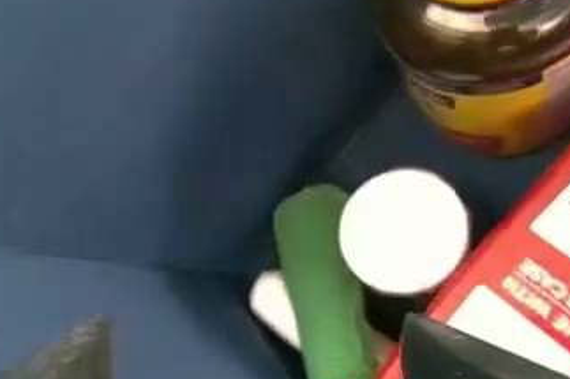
Input: In image coordinates where y increases downward, which object has the bigger y value: the amber bottle @ (486, 16) or the green roll @ (322, 314)?
Output: the green roll
Input: Scanning the picture left to right like English text, which would you reach first, the green roll @ (322, 314) or the amber bottle @ (486, 16)?
Output: the green roll
Input: Reading the photo as a north-up map, which of the green roll @ (322, 314) or the amber bottle @ (486, 16) would you reach first when walking in from its southern edge?
Output: the green roll
Input: If this image were displayed normally, would the amber bottle @ (486, 16) show up on the left or right half?
Output: right
